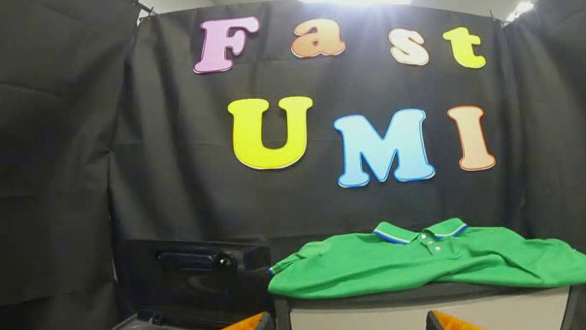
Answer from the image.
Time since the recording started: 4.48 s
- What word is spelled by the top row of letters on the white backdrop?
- The backdrop is black; it spells "Fast".
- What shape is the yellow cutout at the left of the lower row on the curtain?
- A letter U.
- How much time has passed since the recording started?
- 4.48 seconds have passed since the recording started.
- Which is at a greater distance from the camera, the spot at (185, 326) or the surface at (279, 209)?
- the surface at (279, 209)
- What's the 3D distance the surface at (424, 255) to the spot at (185, 326) (metres)?
- about 0.542 m
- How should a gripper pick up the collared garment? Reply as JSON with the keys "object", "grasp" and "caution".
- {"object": "collared shirt", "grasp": "pinch a fold of the fabric and lift slowly", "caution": "avoid snagging the buttons or pulling hard on the collar"}
